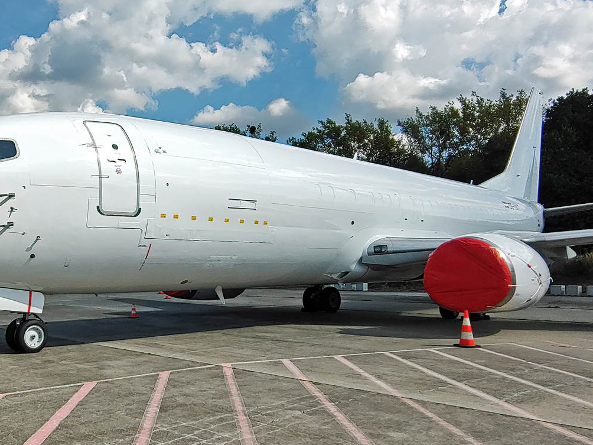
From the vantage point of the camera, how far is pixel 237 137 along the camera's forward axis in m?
11.1

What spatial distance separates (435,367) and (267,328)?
5.27m

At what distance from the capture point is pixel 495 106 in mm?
56652

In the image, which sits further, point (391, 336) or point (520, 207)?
point (520, 207)

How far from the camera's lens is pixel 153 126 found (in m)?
9.32

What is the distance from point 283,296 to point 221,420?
2146 centimetres

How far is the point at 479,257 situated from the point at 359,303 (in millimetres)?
10447

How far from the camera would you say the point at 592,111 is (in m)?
43.1

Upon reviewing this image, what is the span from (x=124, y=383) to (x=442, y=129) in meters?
56.1

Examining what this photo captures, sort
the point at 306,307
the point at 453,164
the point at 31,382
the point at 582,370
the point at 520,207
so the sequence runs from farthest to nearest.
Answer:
the point at 453,164, the point at 520,207, the point at 306,307, the point at 582,370, the point at 31,382

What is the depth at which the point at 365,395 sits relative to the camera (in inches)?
230

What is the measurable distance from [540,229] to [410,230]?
10.4 metres

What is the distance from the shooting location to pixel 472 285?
10.4m

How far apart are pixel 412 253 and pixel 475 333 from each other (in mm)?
2195

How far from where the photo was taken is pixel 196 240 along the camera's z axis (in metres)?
9.16

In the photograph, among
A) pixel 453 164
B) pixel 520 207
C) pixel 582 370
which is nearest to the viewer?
pixel 582 370

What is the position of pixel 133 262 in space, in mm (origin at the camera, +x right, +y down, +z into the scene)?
(-2628, 646, 8510)

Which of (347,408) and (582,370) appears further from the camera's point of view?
(582,370)

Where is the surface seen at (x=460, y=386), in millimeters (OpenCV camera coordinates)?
(1852, 1864, 6355)

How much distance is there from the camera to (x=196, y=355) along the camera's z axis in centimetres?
829

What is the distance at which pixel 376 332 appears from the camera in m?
11.4

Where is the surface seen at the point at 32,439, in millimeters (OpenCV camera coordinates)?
(-2124, 1751, 4222)

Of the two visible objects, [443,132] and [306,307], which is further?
[443,132]
